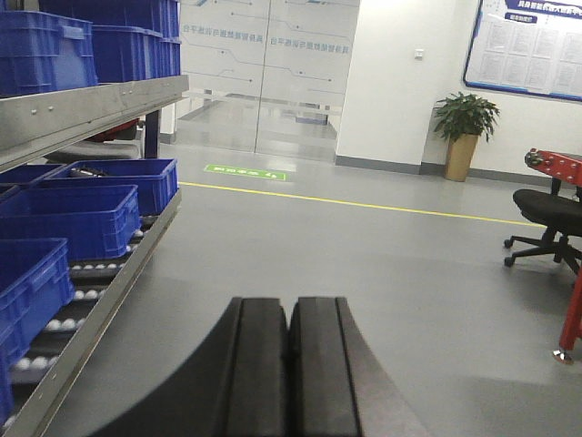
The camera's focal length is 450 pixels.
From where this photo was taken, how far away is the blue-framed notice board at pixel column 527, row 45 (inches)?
183.2 inches
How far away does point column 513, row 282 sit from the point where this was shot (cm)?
240.4 centimetres
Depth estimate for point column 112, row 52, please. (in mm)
1235 millimetres
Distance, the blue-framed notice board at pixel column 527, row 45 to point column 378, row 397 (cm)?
548.7 centimetres
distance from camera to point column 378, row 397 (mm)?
79 millimetres
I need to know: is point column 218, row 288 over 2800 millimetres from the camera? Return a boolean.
false
